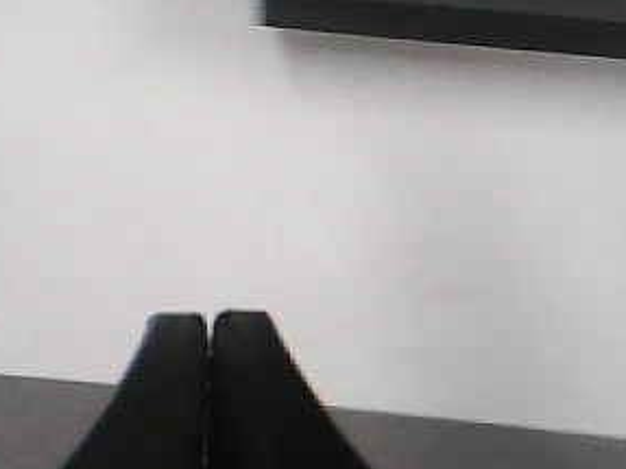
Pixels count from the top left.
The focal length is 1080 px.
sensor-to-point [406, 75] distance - 58.2 centimeters
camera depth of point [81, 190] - 62.2 centimeters
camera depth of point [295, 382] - 10.0 centimeters
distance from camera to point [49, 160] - 60.8 centimeters
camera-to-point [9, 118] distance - 59.1 centimeters
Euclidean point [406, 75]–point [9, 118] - 22.0 centimeters
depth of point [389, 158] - 61.3 centimeters
